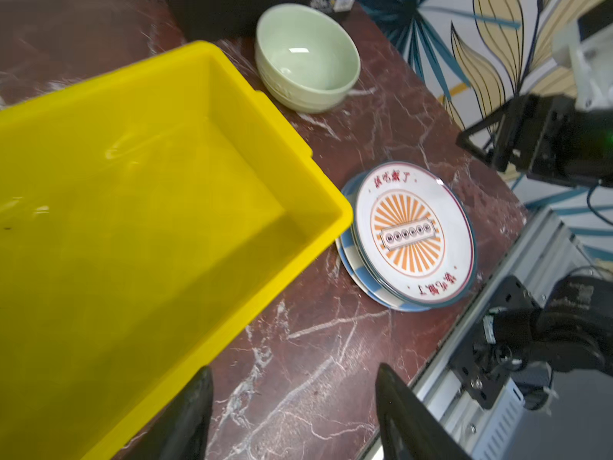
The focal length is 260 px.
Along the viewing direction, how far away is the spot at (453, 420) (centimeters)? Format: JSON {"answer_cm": 33.2}
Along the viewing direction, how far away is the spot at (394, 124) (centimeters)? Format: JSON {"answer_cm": 48.2}
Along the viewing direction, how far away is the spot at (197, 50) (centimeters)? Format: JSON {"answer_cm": 27.4}
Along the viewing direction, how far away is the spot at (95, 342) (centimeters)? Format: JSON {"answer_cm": 23.1}
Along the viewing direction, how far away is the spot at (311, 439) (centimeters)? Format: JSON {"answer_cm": 27.6}
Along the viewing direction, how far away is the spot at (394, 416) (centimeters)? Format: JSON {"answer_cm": 7.9}
